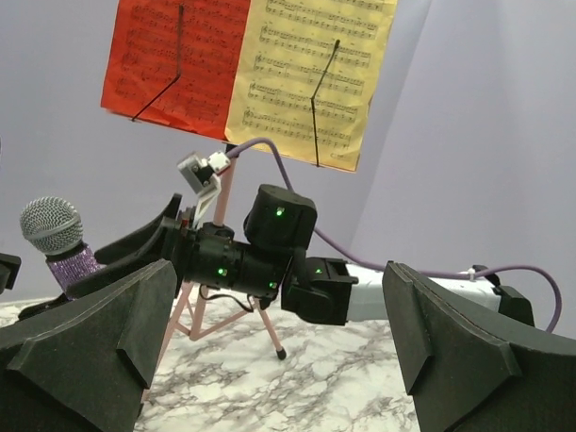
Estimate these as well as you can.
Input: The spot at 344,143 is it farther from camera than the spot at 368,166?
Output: No.
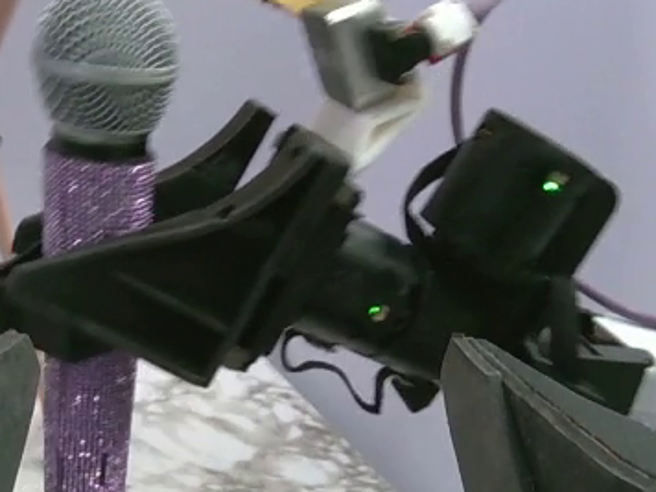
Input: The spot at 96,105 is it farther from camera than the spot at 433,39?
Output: No.
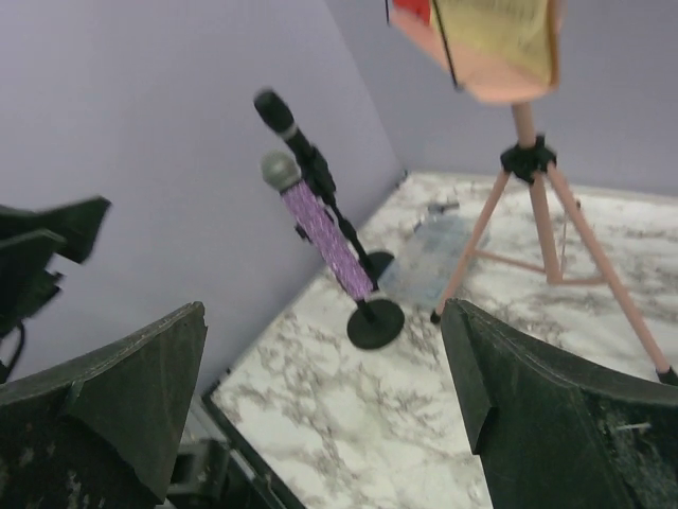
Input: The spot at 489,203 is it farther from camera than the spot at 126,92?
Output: No.
